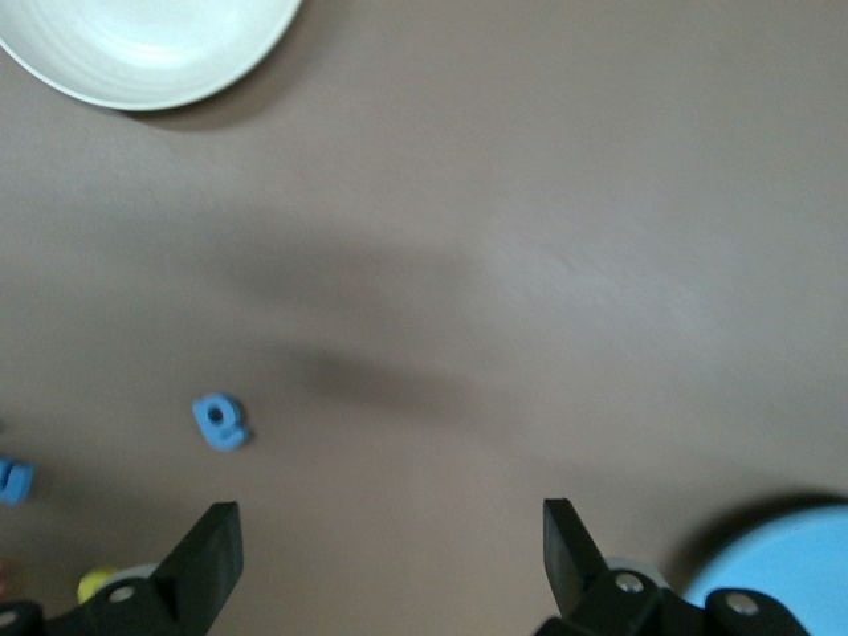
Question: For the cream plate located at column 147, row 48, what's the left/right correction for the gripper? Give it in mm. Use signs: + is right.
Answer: -145

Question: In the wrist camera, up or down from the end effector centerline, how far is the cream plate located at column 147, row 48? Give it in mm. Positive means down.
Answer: -197

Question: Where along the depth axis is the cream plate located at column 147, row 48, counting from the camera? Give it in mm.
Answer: 286

